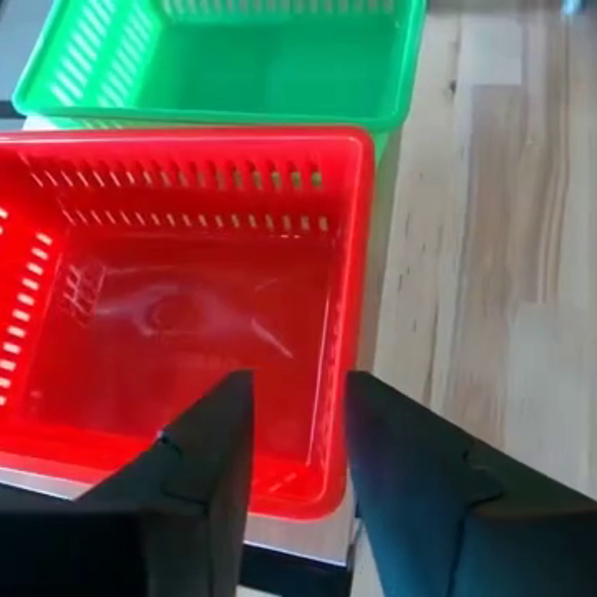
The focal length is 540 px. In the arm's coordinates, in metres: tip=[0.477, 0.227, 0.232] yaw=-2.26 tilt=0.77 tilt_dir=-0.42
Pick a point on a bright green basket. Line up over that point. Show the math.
Bright green basket: pixel (143, 63)
Going straight down, the gripper lands at: (378, 482)
Error right in the image ≈ -0.169 m
Error up in the image ≈ 0.343 m
Image right, in the arm's axes = (cos(yaw), sin(yaw)) = (cos(-2.26), sin(-2.26)) = (-0.636, -0.772)
Image up, in the arm's axes = (-sin(yaw), cos(yaw)) = (0.772, -0.636)
Move = error right · image right + error up · image up = -0.169 · (-0.636, -0.772) + 0.343 · (0.772, -0.636) = (0.372, -0.088) m
Goal = tip + move = (0.477, 0.227) + (0.372, -0.088) = (0.849, 0.139) m
Distance to move = √(0.372² + (-0.088)²) = 0.382 m
Lined up before moving (within 0.02 m)? 0.382 ≥ 0.02, so no
